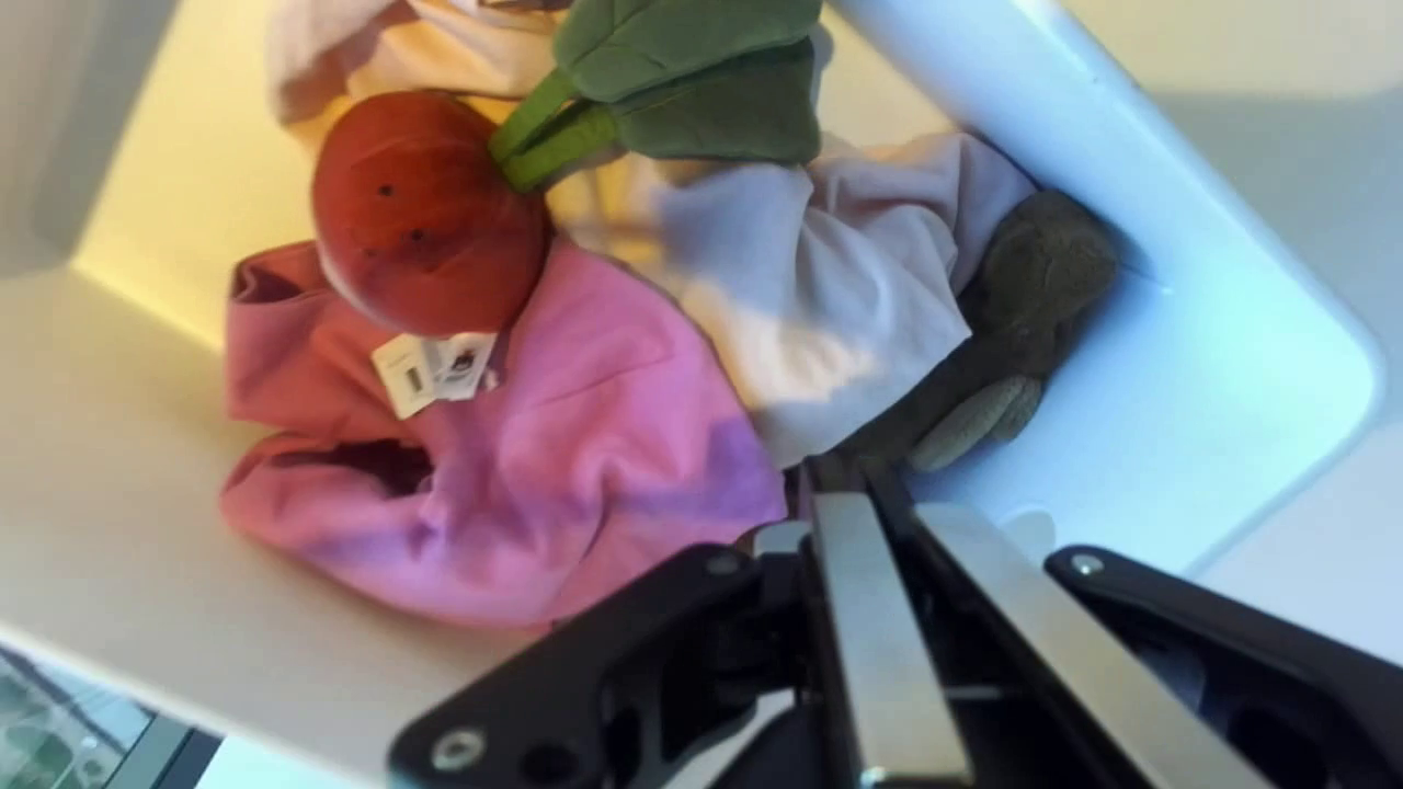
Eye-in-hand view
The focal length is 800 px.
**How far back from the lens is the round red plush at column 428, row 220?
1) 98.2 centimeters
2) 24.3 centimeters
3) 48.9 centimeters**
2)

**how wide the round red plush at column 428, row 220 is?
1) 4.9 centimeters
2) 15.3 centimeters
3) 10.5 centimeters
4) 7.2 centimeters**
4)

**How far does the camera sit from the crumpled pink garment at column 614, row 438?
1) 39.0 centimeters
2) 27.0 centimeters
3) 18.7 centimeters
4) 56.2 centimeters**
2)

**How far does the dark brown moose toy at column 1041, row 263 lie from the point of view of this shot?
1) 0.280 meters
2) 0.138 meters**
1)

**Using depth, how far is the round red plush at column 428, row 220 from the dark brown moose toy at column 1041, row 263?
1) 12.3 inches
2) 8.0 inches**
2)

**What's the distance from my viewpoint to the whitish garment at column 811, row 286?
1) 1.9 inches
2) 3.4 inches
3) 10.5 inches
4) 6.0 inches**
3)

